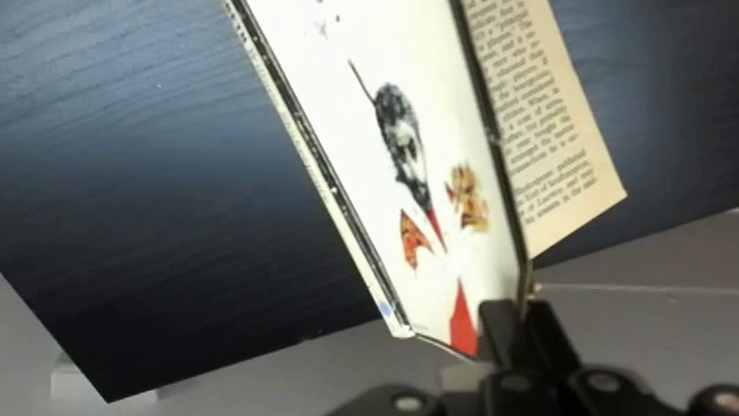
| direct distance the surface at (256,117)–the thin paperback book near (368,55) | 7.4 in |
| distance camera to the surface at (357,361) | 24.5 in |
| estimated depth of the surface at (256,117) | 13.4 in |
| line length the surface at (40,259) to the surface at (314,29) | 10.7 in |
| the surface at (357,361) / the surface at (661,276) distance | 14.7 in |
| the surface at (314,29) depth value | 6.2 in |
